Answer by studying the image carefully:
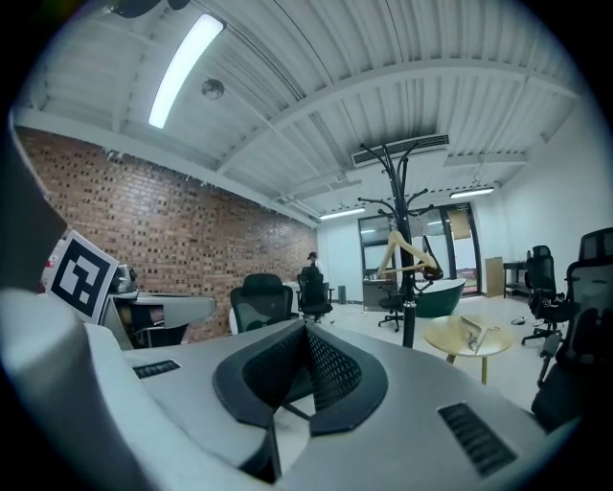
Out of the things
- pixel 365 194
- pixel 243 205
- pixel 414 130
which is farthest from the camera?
pixel 365 194

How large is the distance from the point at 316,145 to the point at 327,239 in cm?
454.2

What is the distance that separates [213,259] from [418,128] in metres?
4.882

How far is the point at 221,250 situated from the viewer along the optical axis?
2.871m

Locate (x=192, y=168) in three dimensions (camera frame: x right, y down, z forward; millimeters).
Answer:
(-2225, -1507, 2455)

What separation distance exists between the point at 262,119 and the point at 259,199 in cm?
234.3

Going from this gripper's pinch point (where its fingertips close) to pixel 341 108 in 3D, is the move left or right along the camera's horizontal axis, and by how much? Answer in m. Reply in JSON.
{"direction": "right", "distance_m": 0.719}

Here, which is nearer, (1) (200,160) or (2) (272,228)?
(1) (200,160)

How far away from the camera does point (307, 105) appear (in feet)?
5.420

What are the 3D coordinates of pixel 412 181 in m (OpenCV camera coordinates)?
(3.638, -1.918, 3.871)

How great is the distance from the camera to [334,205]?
5.841m

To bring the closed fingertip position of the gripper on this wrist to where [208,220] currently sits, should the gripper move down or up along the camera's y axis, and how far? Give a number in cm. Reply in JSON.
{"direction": "up", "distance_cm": 47.9}

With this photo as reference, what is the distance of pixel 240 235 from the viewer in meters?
3.364

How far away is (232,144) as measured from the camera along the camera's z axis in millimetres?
2566

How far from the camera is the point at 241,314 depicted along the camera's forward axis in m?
1.343

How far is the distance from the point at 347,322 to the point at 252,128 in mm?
5308

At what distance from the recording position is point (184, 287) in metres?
2.097

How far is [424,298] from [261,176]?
5.647 m

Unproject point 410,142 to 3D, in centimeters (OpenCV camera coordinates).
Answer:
(204.3, -182.1, 201.8)

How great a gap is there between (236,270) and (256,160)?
104.08 inches

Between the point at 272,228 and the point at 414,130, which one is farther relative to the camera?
the point at 272,228

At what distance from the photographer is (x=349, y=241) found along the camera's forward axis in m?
6.308

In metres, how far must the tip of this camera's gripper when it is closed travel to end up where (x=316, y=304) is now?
3.850

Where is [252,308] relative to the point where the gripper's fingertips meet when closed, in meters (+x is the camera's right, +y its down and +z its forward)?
(-0.473, 0.630, 1.275)

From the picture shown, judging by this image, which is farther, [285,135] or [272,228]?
[272,228]

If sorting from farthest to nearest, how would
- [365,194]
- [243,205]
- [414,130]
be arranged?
[365,194]
[243,205]
[414,130]

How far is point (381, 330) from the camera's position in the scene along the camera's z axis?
119.12 inches
